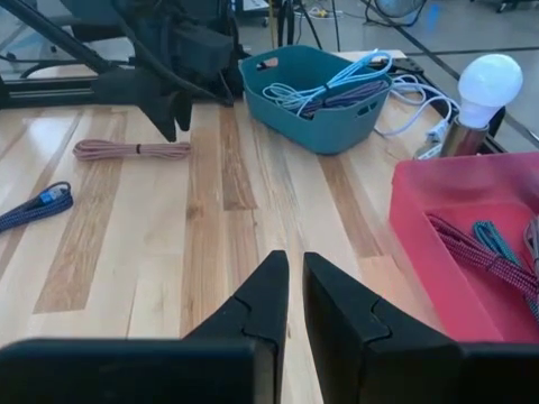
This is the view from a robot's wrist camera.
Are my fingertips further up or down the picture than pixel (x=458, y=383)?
The fingertips are further up in the picture.

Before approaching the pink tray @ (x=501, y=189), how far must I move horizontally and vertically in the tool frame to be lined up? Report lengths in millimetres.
You'd move 270 millimetres to the right and 77 millimetres down.

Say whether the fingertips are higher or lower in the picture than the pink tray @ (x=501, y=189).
In the picture, the fingertips appear lower than the pink tray @ (x=501, y=189).

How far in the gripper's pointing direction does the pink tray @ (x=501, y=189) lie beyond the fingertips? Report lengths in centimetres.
About 31.0 centimetres, forward only.

